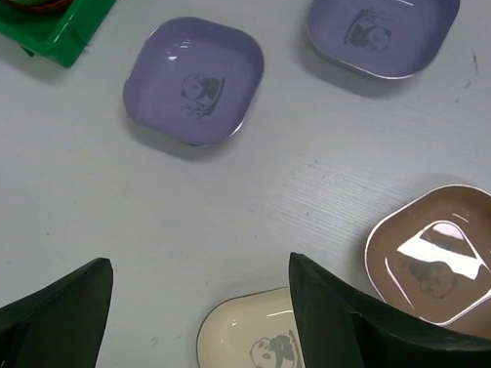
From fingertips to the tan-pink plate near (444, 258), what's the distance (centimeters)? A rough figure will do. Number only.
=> 33
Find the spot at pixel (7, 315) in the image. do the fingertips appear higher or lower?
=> higher
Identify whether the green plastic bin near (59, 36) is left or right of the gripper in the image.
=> left
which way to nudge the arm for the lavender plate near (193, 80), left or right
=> left
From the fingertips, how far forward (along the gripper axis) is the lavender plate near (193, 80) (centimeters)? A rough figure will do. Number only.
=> 33
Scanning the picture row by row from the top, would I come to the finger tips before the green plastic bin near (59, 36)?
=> no
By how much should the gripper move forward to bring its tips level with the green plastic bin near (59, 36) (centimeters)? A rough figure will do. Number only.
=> 34
